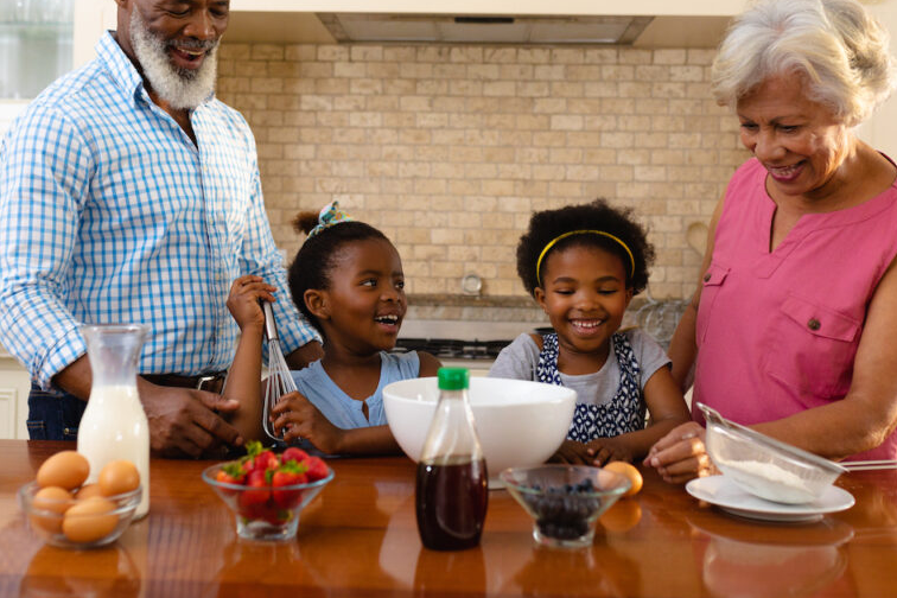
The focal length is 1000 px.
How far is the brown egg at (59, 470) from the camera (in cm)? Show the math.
Opposite edges: (37, 470), (89, 470)
Real span ≈ 5.5 cm
Span in the image = 89 − 37 = 52 px
Depth = focal length × real span ÷ span in the image = 1000 × 5.5 ÷ 52 = 105.8 cm
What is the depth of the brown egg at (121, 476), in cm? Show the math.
Opposite edges: (97, 479), (140, 479)
Real span ≈ 4.5 cm
Span in the image = 140 − 97 = 43 px
Depth = focal length × real span ÷ span in the image = 1000 × 4.5 ÷ 43 = 104.7 cm
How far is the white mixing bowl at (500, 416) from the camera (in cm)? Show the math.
Opposite edges: (383, 398), (572, 420)
Real span ≈ 23.1 cm
Span in the image = √((572 − 383)² + (420 − 398)²) = 190 px
Depth = focal length × real span ÷ span in the image = 1000 × 23.1 ÷ 190 = 121.6 cm
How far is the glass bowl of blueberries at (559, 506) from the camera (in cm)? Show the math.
Opposite edges: (502, 478), (630, 485)
Real span ≈ 13.6 cm
Span in the image = √((630 − 502)² + (485 − 478)²) = 128 px
Depth = focal length × real span ÷ span in the image = 1000 × 13.6 ÷ 128 = 106.2 cm
